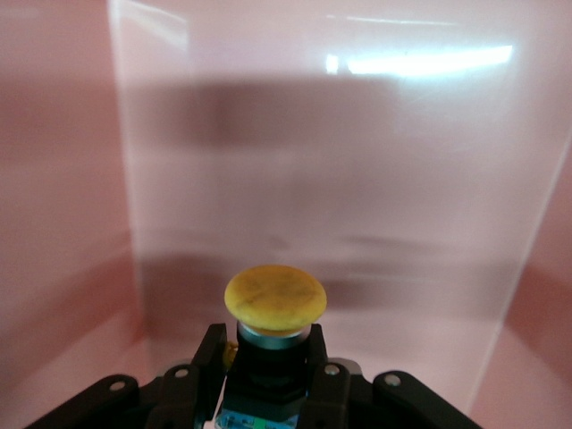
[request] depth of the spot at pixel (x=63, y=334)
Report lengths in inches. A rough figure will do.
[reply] 7 in.
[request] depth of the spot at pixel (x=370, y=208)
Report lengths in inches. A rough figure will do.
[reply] 7 in.
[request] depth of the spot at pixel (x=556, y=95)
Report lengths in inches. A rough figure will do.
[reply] 6 in.
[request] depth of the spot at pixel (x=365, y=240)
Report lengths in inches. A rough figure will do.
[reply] 7 in.
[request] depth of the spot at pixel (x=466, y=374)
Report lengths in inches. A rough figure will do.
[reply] 8 in.
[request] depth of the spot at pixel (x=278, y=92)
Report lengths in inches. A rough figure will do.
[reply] 6 in.
